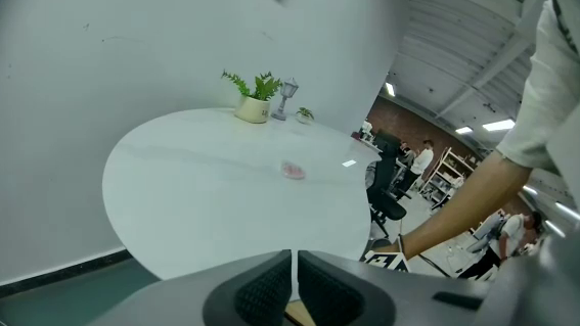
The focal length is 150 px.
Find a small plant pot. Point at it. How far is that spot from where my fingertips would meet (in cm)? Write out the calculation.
Where the fingertips would meet: pixel (305, 245), depth ≈ 11.0 cm
Small plant pot: pixel (252, 109), depth ≈ 47.0 cm
Ahead = object depth - fingertip depth = 47.0 - 11.0 = 36.0 cm
Right of the fingertips ≈ -14.5 cm
Down from the fingertips ≈ -26.2 cm
Total distance = √(ahead² + right² + down²) = √(36.0² + (-14.5)² + (-26.2)²) = 46.8 cm
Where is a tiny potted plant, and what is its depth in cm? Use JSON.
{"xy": [305, 115], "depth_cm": 77.3}
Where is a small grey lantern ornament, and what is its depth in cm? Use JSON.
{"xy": [288, 88], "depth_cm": 60.8}
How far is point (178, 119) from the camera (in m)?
0.329
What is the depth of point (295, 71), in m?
0.698
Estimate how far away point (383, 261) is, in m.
0.214
